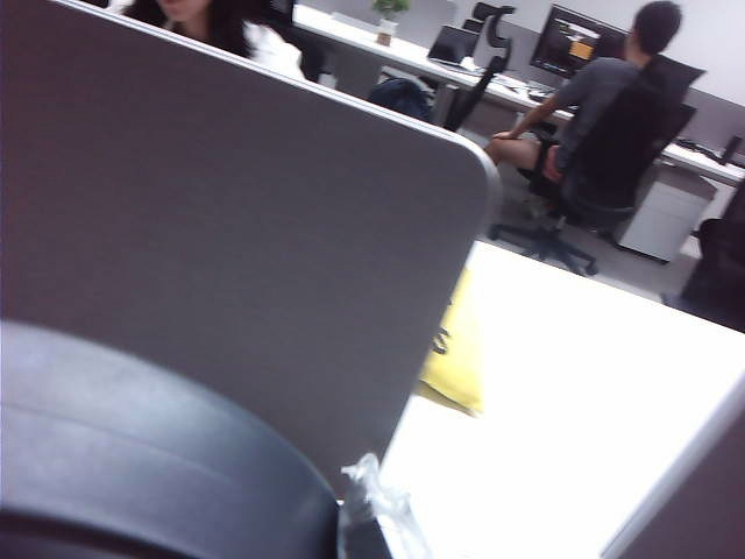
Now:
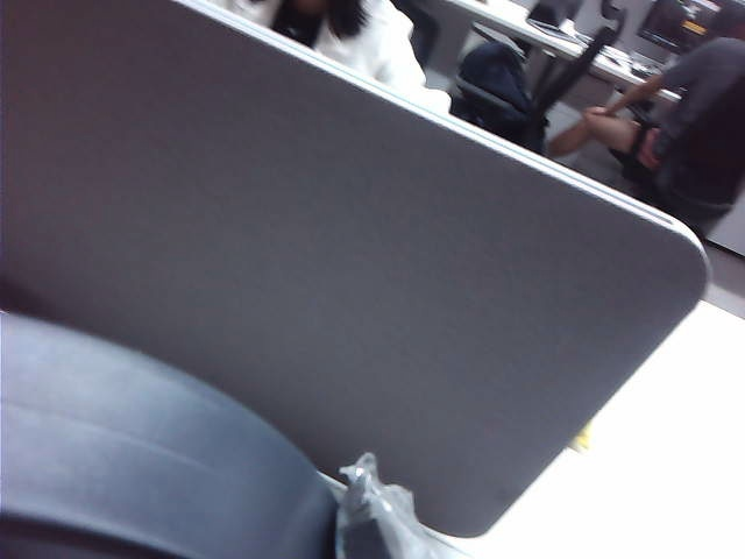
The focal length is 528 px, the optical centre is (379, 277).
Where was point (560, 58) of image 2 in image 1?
[462, 90]
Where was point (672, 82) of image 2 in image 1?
[563, 101]
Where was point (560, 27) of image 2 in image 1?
[461, 63]
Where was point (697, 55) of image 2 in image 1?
[581, 74]
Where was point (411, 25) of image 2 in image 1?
[298, 53]
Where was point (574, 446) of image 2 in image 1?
[471, 413]
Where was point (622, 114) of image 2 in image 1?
[525, 136]
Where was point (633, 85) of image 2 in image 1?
[531, 109]
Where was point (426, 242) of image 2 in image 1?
[251, 188]
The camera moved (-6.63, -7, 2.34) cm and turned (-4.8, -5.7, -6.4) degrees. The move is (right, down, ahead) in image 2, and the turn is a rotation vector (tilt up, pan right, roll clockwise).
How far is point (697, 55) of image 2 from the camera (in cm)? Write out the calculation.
In image 1: (581, 74)
Lens distortion: small
With the camera's turn undone = (581, 74) rotated by (4.8, 5.7, 6.4) degrees = (679, 39)
Shift in x = 679 - 697 = -18 px
Pixels from centre = 679 - 379 = 300 px
Depth = (focal length * move right - pixels from centre * move ahead) / shift = (528 * (-6.63) - 300 * 2.34) / (-18) = (-3500.64 - 702) / (-18) = -4202.64 / (-18) = 233.5 cm
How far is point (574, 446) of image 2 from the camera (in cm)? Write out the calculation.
In image 1: (471, 413)
Lens distortion: small
With the camera's turn undone = (471, 413) rotated by (4.8, 5.7, 6.4) degrees = (510, 381)
Shift in y = 381 - 446 = -65 px
Pixels from centre = 381 - 277 = 104 px
Depth = (focal length * move down - pixels from centre * move ahead) / shift = (528 * (-7) - 104 * 2.34) / (-65) = (-3696 - 243.36) / (-65) = -3939.36 / (-65) = 60.6 cm
